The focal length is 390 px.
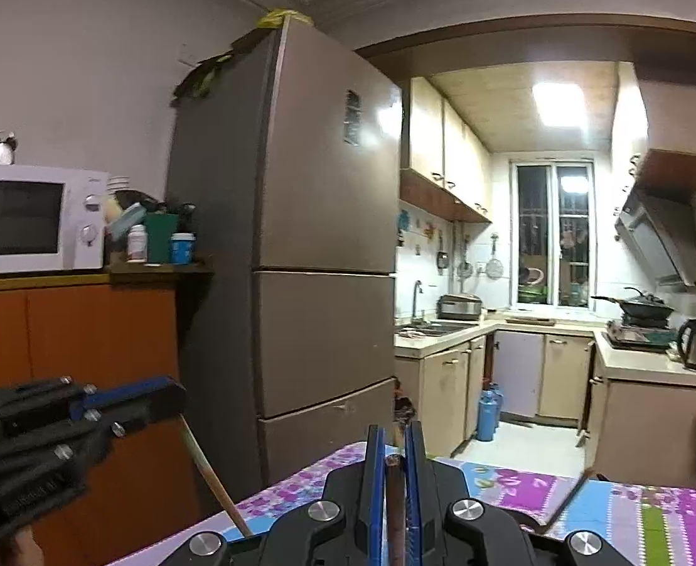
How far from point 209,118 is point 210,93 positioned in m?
0.101

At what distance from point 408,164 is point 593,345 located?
5.712 ft

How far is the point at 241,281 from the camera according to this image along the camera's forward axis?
90.5cm

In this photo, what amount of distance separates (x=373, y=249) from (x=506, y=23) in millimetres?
1046

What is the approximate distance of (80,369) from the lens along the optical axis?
0.713 m

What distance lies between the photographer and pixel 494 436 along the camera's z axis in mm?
2461

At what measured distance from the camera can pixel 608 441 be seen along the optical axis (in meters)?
1.160

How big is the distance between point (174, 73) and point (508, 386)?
2932 millimetres

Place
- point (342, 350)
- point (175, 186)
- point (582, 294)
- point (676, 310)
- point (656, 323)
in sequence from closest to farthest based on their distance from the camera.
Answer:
point (342, 350) < point (175, 186) < point (656, 323) < point (676, 310) < point (582, 294)

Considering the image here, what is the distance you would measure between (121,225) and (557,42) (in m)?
1.607

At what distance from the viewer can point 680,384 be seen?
101.0 cm

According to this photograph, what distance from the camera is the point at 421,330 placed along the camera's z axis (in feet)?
7.285

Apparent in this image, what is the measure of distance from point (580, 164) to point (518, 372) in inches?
76.71

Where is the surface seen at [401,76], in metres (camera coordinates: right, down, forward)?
(0.227, -1.007, 1.670)

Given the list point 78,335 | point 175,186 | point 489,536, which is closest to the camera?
point 489,536

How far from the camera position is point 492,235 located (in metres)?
3.286

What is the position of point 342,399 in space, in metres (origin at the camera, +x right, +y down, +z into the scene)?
(-0.019, 0.325, 1.050)

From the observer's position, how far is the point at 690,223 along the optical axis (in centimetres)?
142.1

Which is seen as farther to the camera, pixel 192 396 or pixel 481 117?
pixel 481 117

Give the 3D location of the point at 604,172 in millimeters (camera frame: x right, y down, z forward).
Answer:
(2179, -1046, 2737)

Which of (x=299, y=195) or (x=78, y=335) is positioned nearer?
(x=78, y=335)

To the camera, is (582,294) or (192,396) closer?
(192,396)

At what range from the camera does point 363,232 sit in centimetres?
112.8
